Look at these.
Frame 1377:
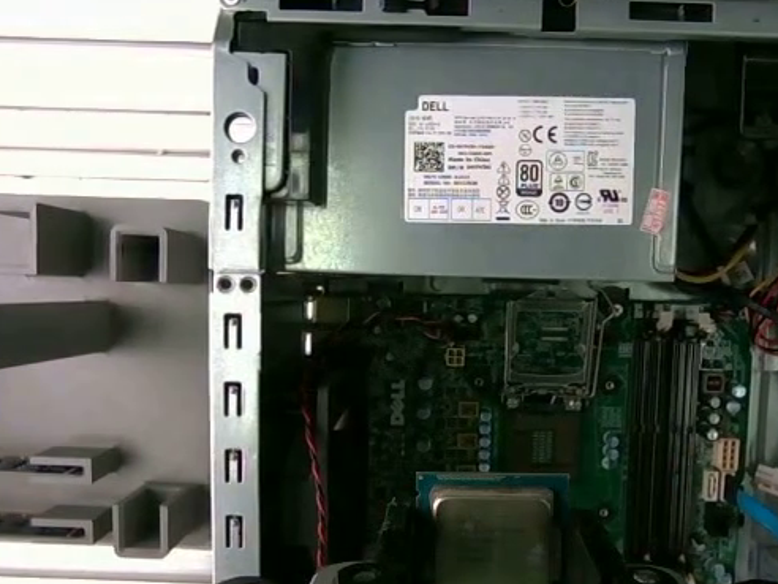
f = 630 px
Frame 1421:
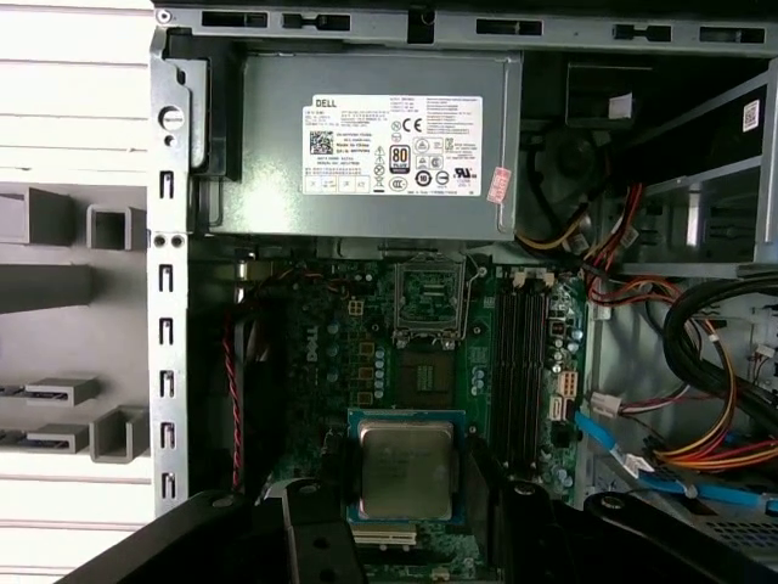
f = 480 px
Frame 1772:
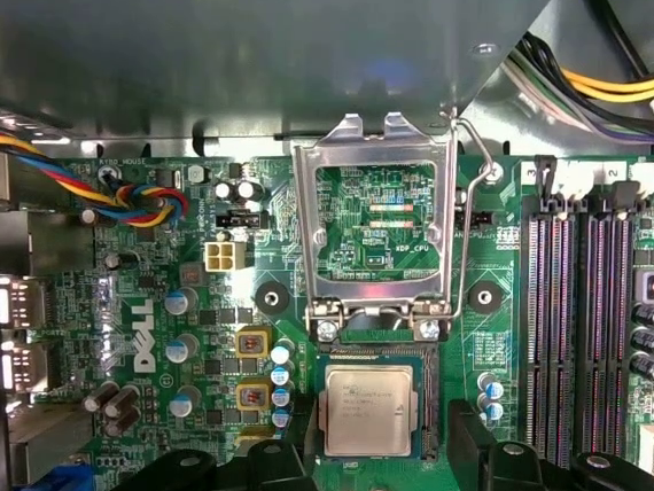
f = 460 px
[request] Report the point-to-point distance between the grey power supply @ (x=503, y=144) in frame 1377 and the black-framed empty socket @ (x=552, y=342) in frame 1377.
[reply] 16.6 cm
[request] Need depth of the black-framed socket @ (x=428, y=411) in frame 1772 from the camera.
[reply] 16.1 cm
